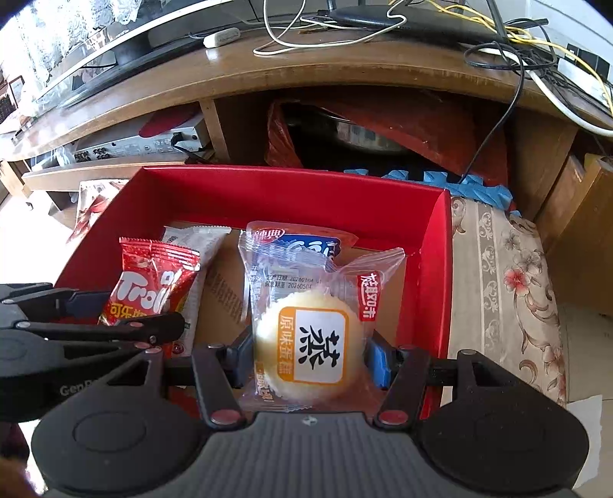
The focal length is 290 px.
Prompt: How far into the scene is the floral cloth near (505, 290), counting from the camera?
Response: around 19.4 centimeters

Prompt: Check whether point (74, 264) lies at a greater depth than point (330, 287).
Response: yep

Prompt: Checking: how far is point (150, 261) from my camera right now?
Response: around 17.6 centimeters

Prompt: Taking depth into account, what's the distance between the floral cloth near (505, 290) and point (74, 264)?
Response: around 36.4 centimeters

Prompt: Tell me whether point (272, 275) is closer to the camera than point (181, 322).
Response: yep

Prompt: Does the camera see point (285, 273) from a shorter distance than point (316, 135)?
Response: yep

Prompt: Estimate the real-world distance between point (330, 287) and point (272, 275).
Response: around 2.8 centimeters

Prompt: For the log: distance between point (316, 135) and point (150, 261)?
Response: around 25.2 centimeters

